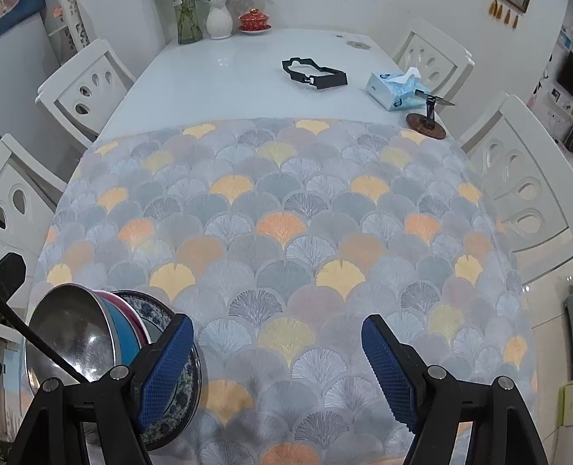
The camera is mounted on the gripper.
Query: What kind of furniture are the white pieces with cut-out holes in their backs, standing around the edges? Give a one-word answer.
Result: Chairs
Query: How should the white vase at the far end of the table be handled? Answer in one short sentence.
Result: Grip it gently and keep it upright so it doesn't tip or break.
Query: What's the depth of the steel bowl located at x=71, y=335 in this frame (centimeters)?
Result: 14.4cm.
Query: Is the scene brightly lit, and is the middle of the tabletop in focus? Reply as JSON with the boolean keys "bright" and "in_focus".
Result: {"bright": true, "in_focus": true}
